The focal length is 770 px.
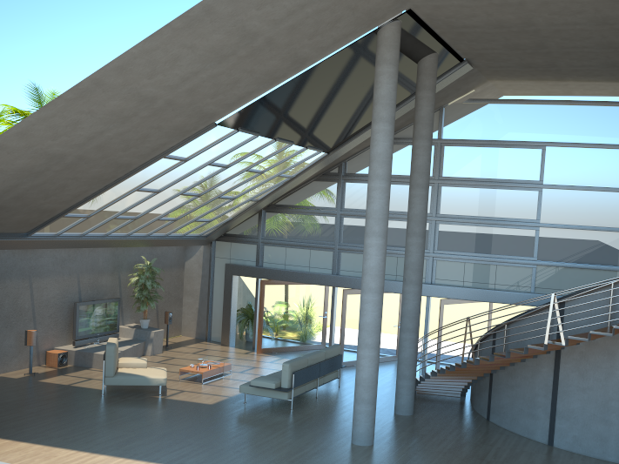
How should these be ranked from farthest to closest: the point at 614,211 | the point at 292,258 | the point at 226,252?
1. the point at 226,252
2. the point at 292,258
3. the point at 614,211

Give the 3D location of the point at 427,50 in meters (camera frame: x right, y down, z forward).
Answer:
(2.19, -3.33, 14.32)

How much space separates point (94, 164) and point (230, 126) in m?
2.44

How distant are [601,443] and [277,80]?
26.5 ft

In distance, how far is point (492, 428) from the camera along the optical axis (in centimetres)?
1404

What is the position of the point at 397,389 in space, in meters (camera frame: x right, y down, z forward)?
(1.71, 3.06, 14.80)

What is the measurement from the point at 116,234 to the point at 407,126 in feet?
24.1

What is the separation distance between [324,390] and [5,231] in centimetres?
711

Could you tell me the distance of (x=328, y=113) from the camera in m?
15.5

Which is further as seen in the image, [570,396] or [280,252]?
[280,252]

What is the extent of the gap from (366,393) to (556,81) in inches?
356

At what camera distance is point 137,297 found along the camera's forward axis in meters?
19.5

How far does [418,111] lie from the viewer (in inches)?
576

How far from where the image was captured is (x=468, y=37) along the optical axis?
14.0 metres

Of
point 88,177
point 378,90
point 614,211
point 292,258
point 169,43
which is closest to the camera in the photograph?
point 169,43

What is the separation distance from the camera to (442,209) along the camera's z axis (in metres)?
18.5

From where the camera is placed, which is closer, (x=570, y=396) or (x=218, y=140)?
(x=570, y=396)

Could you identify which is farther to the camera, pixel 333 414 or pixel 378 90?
pixel 333 414

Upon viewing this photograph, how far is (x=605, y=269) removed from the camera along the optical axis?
1715 centimetres

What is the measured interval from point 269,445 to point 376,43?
686 cm

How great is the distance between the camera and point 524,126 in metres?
17.8

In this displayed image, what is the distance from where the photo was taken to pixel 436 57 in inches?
576

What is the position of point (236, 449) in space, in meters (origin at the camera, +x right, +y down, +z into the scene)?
(-1.15, 3.43, 12.09)
